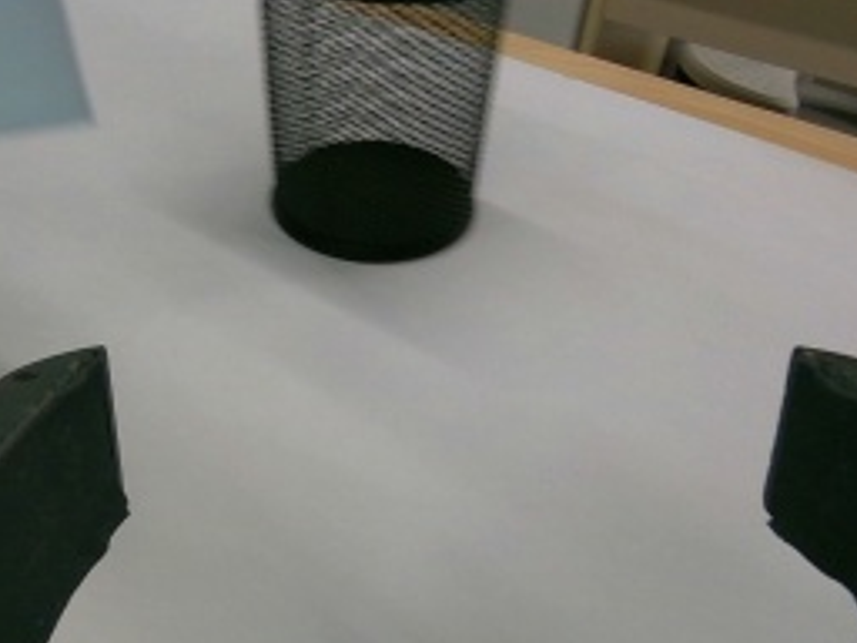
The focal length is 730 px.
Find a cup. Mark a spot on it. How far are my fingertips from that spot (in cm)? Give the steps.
Where the fingertips would meet: at (433, 386), depth ~ 11.2 cm
Cup: at (390, 95), depth ~ 22.9 cm
Ahead = object depth - fingertip depth = 22.9 - 11.2 = 11.7 cm
Right of the fingertips ~ -0.4 cm
Down from the fingertips ~ -8.3 cm
Distance = sqrt(ahead**2 + right**2 + down**2) = sqrt(11.7**2 + (-0.4)**2 + (-8.3)**2) = 14.4 cm
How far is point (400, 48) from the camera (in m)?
0.218
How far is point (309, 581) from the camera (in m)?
0.174
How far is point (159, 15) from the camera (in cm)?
44.9
